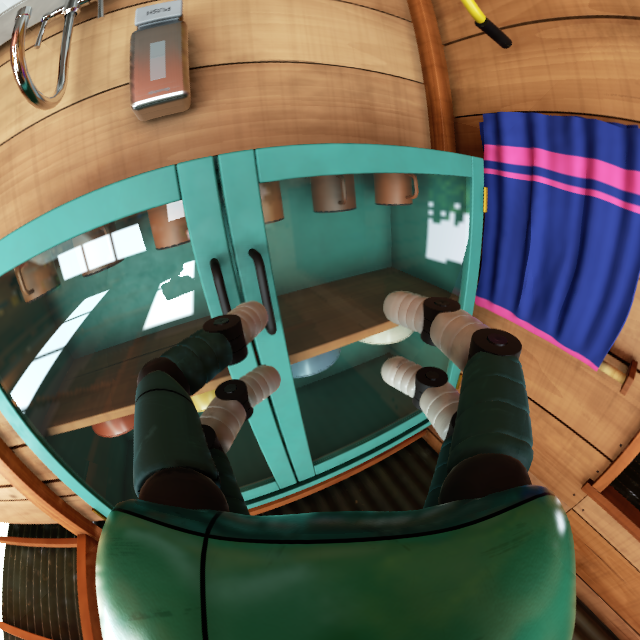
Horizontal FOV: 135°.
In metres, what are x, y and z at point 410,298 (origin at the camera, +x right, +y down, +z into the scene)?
(0.039, -0.009, 0.113)

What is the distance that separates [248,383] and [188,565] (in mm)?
109

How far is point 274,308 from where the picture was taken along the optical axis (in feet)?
1.083

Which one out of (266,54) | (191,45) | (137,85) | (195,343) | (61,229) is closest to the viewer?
(195,343)

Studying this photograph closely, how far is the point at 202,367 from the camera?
8.6 centimetres

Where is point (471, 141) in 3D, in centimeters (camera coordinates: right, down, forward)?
(41.9, -49.4, 55.9)

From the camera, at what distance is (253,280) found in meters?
0.304

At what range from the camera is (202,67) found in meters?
0.356

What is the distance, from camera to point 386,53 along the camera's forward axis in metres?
0.468

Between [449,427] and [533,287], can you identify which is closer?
[449,427]

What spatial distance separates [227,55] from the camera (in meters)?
0.357

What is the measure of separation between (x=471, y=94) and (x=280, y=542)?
2.924ft

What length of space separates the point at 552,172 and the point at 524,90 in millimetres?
253

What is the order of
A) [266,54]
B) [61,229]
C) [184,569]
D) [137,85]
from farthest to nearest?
[266,54]
[137,85]
[61,229]
[184,569]

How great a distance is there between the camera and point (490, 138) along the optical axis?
0.436 metres

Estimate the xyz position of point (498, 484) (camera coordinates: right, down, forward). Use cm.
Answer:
(3.0, 2.8, 3.3)

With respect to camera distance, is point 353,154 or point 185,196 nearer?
point 185,196

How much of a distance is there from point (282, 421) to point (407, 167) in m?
0.426

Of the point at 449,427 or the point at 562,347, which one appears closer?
the point at 449,427

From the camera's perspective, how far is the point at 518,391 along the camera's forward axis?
0.052 metres

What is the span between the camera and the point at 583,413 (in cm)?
44.1

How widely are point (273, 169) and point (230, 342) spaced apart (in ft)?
0.769

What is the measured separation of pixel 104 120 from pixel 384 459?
1.544 meters
